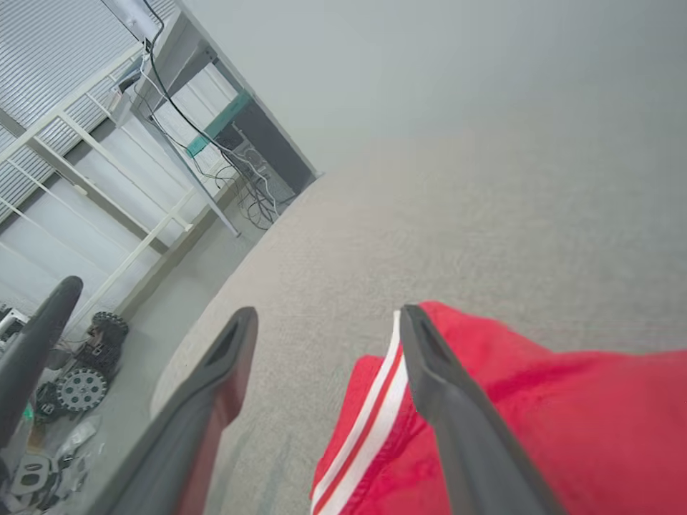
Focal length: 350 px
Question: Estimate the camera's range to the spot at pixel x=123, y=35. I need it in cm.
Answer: around 218.5 centimeters

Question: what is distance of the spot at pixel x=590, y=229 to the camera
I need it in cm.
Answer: around 23.0 centimeters

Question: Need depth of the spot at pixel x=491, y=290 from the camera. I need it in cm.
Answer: around 23.8 centimeters

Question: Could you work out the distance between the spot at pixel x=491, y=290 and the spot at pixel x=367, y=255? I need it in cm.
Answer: around 15.0 centimeters

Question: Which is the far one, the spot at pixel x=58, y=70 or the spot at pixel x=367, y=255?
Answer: the spot at pixel x=58, y=70

